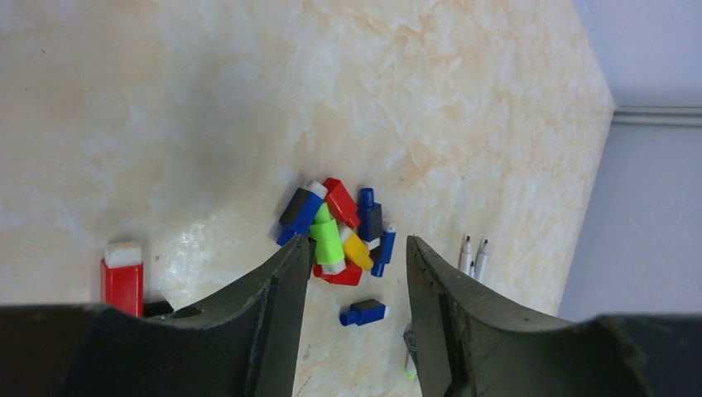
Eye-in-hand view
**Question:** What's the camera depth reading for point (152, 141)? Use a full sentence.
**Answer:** By my estimate, point (152, 141) is 0.145 m from the camera.

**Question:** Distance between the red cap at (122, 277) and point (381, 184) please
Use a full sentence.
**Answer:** The actual distance between the red cap at (122, 277) and point (381, 184) is close to 0.159 m.

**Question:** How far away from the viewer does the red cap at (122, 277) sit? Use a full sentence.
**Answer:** In camera coordinates, the red cap at (122, 277) has a depth of 0.137 m.

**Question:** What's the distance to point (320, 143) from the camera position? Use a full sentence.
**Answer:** By my estimate, point (320, 143) is 0.204 m from the camera.

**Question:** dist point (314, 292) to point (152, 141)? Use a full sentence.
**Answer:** In the real scene, point (314, 292) and point (152, 141) are separated by 0.128 m, point to point.

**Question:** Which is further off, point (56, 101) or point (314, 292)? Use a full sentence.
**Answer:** Looking at point (56, 101) and point (314, 292), the one further back is point (314, 292).

